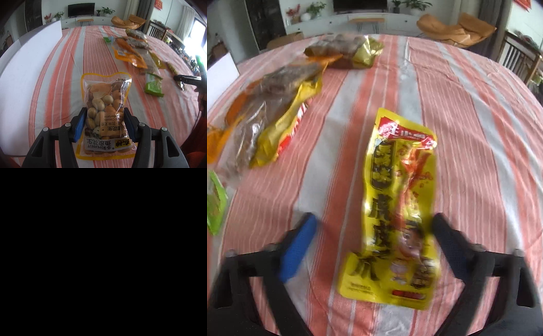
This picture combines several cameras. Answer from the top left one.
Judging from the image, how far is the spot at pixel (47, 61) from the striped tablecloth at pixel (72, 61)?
3.7 in
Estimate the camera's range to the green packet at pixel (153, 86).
6.4 in
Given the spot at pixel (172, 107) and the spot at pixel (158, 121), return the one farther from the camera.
The spot at pixel (172, 107)
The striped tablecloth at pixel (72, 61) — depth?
7.9 in
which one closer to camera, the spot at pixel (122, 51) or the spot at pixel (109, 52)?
The spot at pixel (122, 51)
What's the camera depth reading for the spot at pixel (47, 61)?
7.8 in
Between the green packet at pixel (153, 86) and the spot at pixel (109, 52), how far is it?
6.7 in
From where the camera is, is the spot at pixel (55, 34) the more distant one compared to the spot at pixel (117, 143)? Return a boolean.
True
